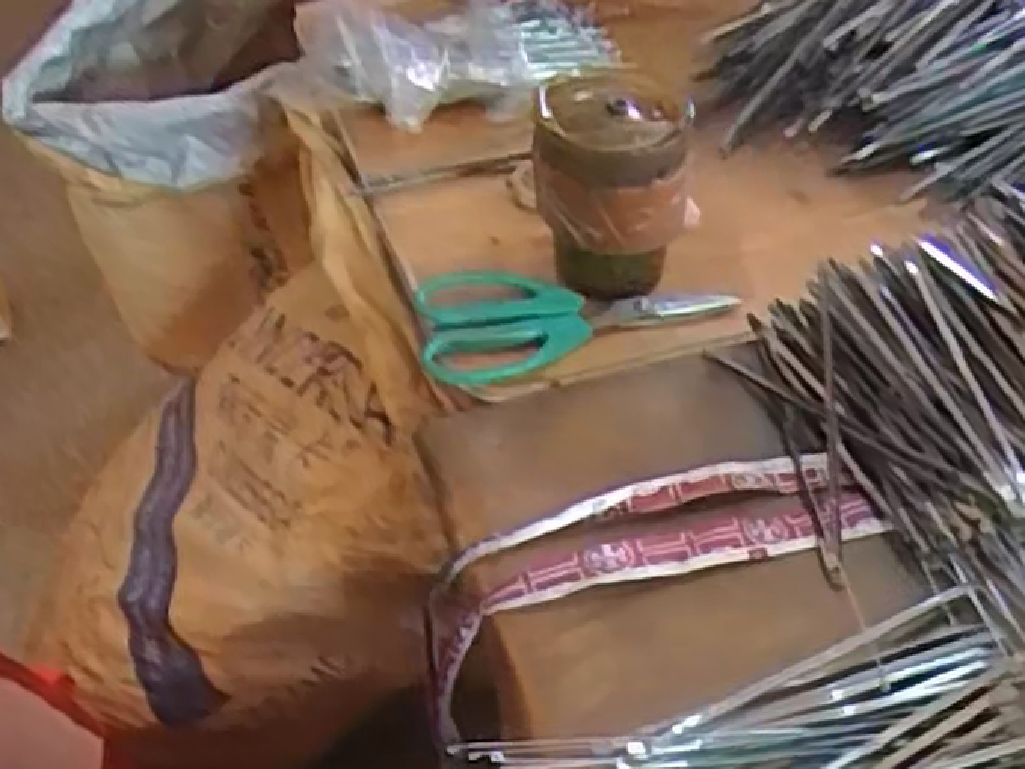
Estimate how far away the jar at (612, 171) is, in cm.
65.6
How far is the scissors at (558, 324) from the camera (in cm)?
66.8
